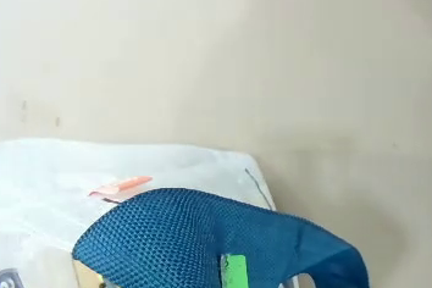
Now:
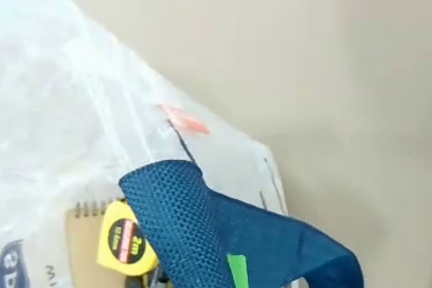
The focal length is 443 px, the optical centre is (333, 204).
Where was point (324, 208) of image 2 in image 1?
[315, 208]
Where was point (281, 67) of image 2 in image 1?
[259, 78]
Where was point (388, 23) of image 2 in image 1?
[358, 22]
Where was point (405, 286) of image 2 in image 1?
[405, 276]
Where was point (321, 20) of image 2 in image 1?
[292, 27]
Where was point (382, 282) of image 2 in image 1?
[381, 275]
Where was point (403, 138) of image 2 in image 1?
[385, 131]
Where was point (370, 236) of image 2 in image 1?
[363, 231]
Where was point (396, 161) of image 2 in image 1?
[380, 155]
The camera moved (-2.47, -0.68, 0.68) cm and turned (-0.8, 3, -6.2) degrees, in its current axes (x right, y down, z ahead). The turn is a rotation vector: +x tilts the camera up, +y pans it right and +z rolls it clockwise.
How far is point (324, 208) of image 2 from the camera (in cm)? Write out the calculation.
Same point in image 1: (315, 208)
Lens distortion: small
Without the rotation = (315, 208) rotated by (0.8, -3, 6.2) degrees = (292, 199)
Disparity in x = 292 - 324 = -32 px
Pixels from centre = 292 - 333 = -41 px
Depth = (focal length × move right - pixels from centre × move ahead) / disparity = (443 × (-2.47) - (-41) × 0.68) / (-32) = (-1094.21 - (-27.88)) / (-32) = -1066.33 / (-32) = 33.3 cm
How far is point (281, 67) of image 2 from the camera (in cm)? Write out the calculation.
Same point in image 1: (259, 78)
Lens distortion: too large to triangulate
Estimated depth ≈ 32.1 cm
